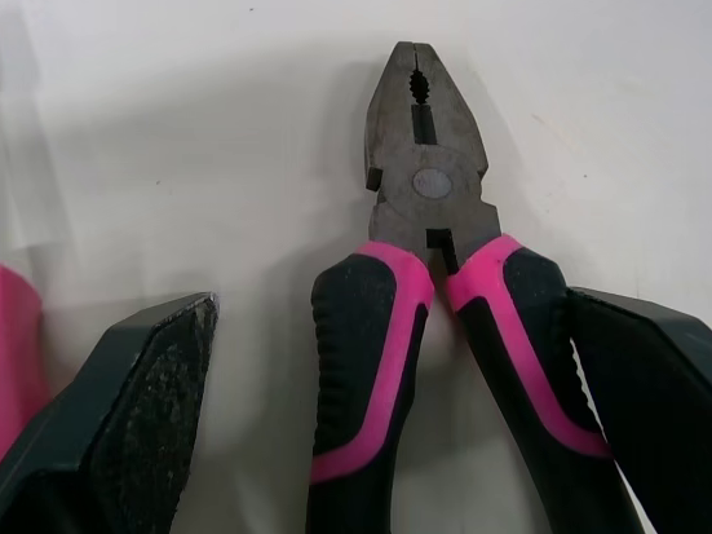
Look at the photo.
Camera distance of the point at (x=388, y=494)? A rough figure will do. ~8 cm
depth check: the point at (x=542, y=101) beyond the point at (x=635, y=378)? yes
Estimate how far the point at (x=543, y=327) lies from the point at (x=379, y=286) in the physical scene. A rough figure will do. ~3 cm
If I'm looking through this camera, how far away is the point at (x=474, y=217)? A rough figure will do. ~10 cm
